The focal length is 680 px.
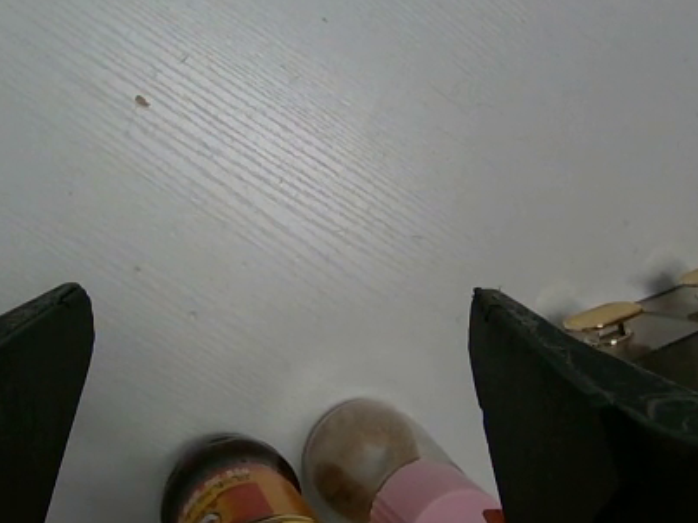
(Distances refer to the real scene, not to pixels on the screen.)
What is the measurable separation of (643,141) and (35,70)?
0.34 metres

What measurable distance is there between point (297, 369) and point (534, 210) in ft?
0.53

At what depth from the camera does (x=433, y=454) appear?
30.7 centimetres

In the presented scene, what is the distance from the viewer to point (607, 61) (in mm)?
400

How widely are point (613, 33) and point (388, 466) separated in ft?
0.92

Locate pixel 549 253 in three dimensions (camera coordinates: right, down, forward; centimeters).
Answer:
(11.3, -0.5, 39.4)

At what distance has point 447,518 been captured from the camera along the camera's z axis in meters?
0.26

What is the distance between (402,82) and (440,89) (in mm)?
22

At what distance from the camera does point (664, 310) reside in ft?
1.27

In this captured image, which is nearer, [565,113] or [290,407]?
[290,407]

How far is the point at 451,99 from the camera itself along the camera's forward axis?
0.37m

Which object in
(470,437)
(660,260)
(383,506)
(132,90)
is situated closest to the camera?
(383,506)

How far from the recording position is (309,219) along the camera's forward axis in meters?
0.34

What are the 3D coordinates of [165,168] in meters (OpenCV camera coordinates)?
(-0.088, -0.044, 0.318)

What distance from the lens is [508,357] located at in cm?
12.3

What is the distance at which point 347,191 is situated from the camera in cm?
35.0

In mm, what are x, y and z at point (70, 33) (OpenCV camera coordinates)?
(-128, -105, 299)

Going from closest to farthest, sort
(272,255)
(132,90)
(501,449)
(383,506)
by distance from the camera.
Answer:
(501,449) → (383,506) → (132,90) → (272,255)

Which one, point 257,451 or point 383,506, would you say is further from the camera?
point 257,451

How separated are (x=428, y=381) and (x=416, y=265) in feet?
0.21

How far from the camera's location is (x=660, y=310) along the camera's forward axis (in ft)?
1.28

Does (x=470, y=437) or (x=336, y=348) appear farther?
(x=470, y=437)

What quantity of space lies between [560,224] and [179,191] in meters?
0.21
